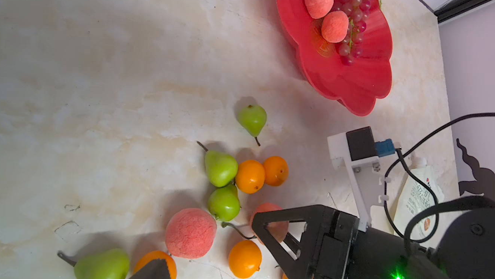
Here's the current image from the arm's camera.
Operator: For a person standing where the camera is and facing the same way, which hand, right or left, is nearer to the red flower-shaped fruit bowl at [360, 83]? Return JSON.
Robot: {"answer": "right"}
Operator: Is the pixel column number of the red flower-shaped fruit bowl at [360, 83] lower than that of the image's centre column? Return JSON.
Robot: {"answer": "no"}
